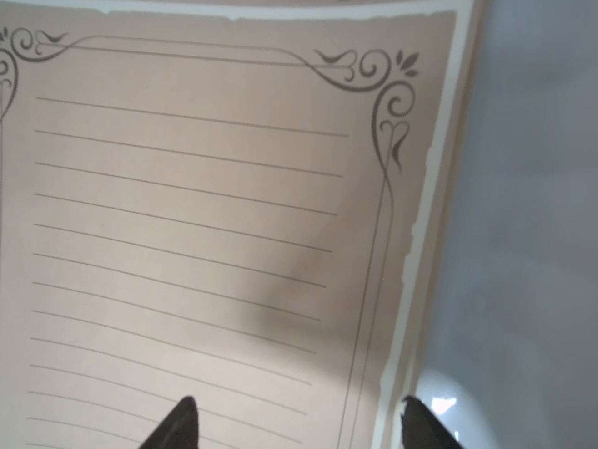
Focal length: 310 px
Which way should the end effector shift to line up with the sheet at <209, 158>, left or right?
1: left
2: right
1
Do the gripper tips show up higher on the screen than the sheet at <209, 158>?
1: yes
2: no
2
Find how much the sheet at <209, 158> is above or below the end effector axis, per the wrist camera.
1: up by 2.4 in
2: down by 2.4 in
1
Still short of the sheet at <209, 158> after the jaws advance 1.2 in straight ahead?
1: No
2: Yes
2
